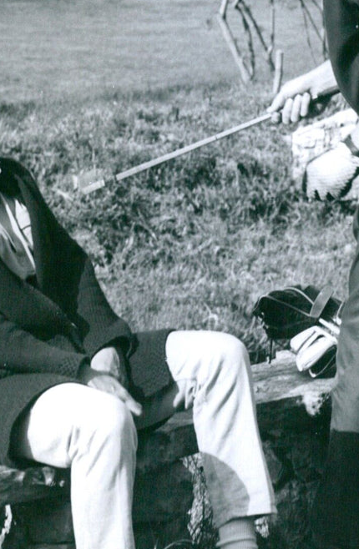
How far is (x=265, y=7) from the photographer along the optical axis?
7.28 m

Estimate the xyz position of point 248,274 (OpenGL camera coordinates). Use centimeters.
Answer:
(31, 0, -601)

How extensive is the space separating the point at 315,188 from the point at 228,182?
3.18 metres

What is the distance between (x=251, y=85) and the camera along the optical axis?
7.14 meters

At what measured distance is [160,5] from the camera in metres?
7.08

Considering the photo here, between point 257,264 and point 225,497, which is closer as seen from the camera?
point 225,497

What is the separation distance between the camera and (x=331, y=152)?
3.31m

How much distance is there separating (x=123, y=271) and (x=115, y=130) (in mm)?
959

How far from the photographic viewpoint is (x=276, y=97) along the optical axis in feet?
12.1

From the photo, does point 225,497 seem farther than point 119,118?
No

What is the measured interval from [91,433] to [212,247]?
317 centimetres

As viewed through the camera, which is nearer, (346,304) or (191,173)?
(346,304)

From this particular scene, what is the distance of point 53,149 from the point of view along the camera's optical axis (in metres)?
6.59

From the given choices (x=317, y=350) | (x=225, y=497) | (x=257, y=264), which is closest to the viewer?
(x=225, y=497)

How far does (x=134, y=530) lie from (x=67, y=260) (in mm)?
751

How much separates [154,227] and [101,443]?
326 centimetres

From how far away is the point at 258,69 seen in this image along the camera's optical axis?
7284mm

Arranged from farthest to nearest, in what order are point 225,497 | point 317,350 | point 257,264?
point 257,264
point 317,350
point 225,497

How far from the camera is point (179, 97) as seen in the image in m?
6.98

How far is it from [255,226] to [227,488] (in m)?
3.23

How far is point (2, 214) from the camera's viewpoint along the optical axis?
3.62 meters

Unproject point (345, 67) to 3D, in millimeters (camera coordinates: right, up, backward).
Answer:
(417, 522, -3366)

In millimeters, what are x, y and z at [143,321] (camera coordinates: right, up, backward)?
(-152, -197, -5624)
